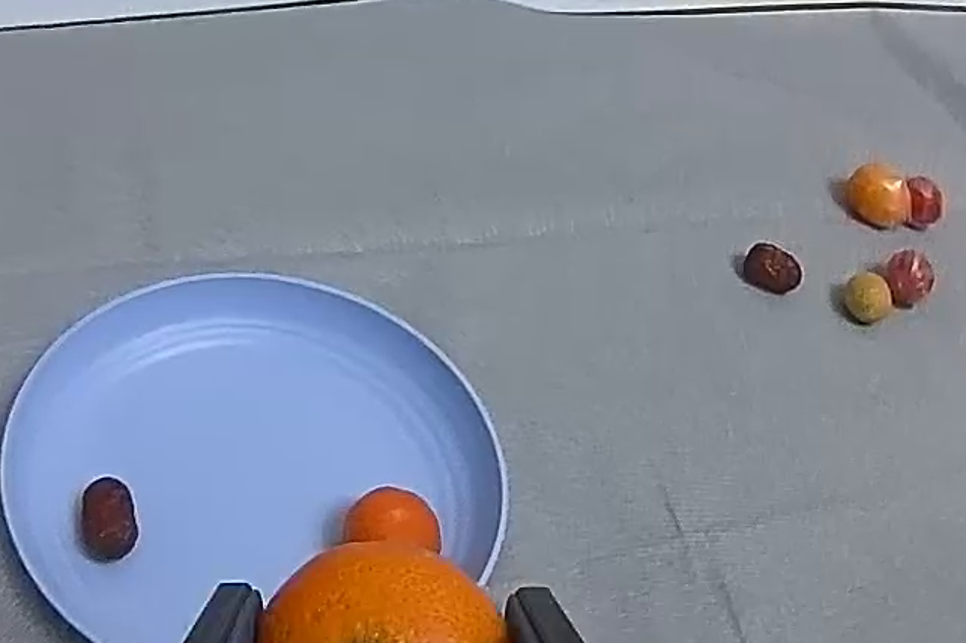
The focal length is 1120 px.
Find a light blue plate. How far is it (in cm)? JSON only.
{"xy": [253, 406], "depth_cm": 46.0}
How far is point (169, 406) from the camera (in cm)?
45.3
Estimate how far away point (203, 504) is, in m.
0.43
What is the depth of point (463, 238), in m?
0.56
